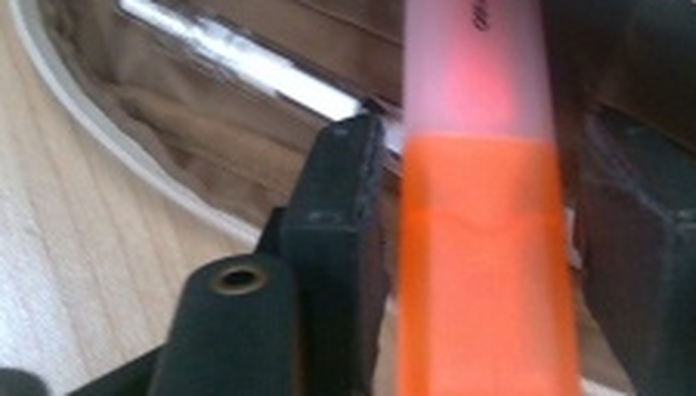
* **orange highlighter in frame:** 1.
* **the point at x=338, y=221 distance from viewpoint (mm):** 70
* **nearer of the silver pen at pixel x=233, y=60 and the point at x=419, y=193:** point at x=419, y=193
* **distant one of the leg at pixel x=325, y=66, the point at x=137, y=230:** Not in view.
